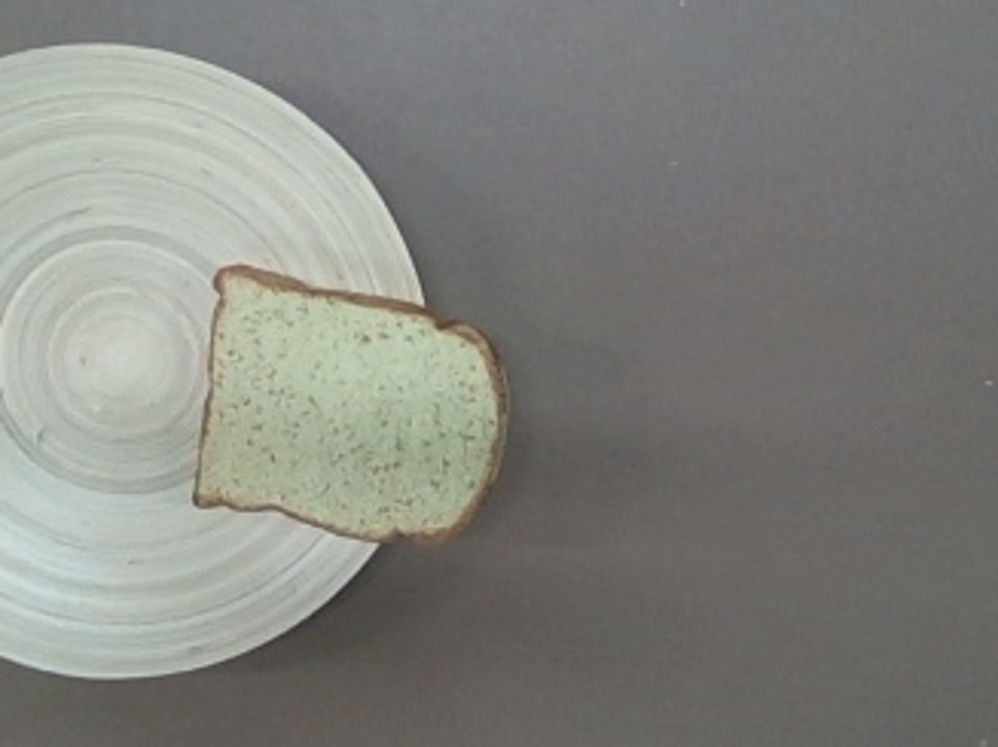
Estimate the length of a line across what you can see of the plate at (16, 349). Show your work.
Physical span ≈ 30.2 cm
Opposite edges: (37, 667), (150, 50)
Span in the image = √((150 − 37)² + (667 − 50)²) = 627 px
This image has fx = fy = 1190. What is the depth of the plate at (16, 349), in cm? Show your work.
Distance from the camera = focal length × physical span ÷ span in the image = 1190 × 30.2 ÷ 627 = 57.3 cm
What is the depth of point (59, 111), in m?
0.542
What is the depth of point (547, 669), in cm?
60.9
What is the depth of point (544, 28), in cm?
56.2
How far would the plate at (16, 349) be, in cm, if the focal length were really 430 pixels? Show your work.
Distance from the camera = focal length × physical span ÷ span in the image = 430 × 30.2 ÷ 627 = 20.7 cm
